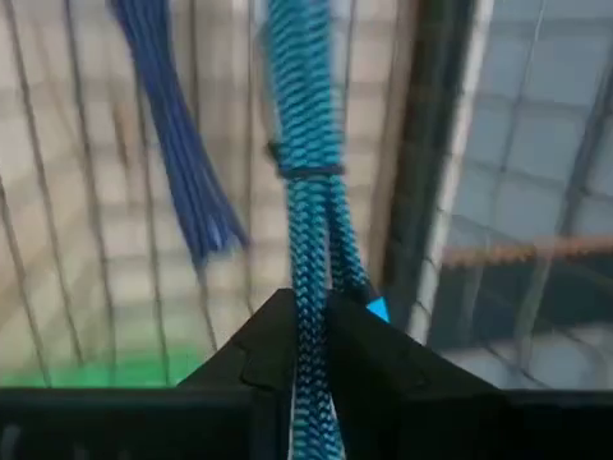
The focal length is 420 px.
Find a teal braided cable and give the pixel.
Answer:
(299, 152)

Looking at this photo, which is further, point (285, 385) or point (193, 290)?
point (193, 290)

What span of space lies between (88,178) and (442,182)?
19.3 centimetres

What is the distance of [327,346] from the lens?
0.097 m

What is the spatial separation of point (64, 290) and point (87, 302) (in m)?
0.013

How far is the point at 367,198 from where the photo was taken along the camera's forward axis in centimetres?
24.3

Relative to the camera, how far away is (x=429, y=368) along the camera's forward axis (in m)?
0.067

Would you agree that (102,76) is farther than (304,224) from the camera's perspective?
Yes

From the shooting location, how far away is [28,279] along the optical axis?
0.187 m

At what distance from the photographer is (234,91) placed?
7.59 inches

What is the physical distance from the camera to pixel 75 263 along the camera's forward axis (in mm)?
193

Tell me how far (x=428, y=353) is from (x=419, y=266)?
0.623ft

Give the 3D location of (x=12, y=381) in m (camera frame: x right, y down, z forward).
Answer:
(-0.153, 0.079, 0.202)

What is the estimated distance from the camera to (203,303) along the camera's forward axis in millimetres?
227

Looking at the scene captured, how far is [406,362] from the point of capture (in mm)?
69

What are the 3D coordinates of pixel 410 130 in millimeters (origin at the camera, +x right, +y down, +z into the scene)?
(57, -55, 237)

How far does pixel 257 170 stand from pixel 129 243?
0.073 m

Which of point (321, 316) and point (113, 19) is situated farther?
point (113, 19)
